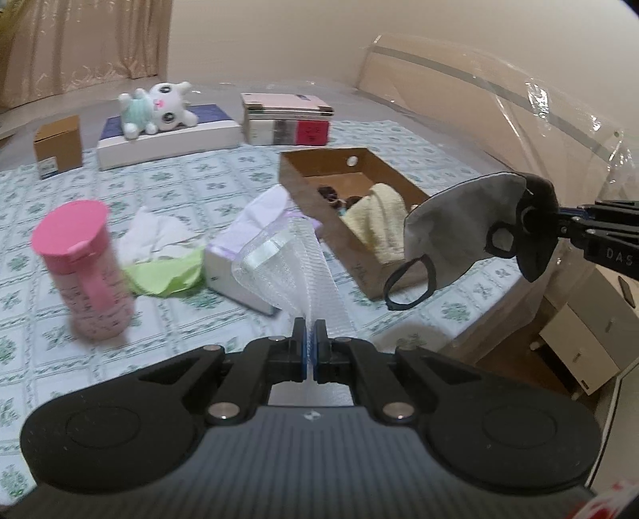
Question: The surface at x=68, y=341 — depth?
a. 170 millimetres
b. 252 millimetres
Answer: b

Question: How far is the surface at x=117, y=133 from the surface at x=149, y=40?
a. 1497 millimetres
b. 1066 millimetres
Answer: a

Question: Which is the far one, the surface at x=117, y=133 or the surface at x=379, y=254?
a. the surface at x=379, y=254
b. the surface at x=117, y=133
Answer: b

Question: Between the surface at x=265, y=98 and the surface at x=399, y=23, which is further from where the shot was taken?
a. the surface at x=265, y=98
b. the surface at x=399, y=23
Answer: b

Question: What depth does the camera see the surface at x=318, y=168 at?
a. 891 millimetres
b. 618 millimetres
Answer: b

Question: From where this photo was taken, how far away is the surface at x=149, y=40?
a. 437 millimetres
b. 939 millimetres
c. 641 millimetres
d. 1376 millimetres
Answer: d

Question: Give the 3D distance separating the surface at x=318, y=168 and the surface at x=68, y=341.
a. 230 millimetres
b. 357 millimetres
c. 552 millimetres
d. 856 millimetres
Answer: c

